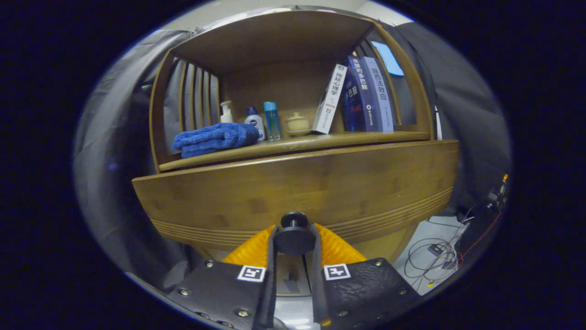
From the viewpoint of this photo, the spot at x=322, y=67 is 462mm away.
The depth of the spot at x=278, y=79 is 479mm.
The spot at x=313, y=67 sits 462mm from the camera.
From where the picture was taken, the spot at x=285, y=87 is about 492mm away.
